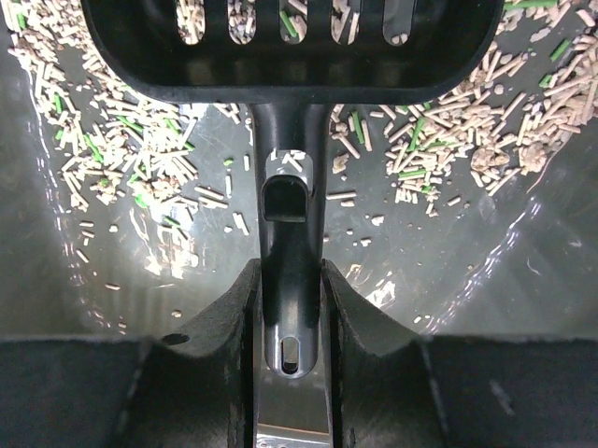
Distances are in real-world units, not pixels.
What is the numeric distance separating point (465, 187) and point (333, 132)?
0.212ft

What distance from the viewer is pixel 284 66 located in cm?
10.5

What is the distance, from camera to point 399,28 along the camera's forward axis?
4.82 inches

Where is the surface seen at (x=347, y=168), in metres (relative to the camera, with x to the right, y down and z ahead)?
(0.022, -0.024, 0.158)

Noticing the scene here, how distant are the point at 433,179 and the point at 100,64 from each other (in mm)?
142

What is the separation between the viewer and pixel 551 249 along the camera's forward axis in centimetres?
15.9

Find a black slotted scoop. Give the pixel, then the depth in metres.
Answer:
(291, 84), 0.096 metres

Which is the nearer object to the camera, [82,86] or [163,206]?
[82,86]

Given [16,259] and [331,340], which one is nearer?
[331,340]

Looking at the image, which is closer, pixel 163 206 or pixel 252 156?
pixel 252 156

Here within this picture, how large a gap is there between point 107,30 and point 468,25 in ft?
0.306

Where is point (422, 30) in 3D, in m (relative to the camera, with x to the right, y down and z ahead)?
(0.037, -0.058, 0.107)

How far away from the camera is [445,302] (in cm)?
20.6

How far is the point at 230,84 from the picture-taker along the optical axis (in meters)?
0.097

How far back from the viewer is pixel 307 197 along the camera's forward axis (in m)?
0.103

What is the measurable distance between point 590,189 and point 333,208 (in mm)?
106

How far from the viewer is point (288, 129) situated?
0.337 feet

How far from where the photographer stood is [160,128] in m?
0.152
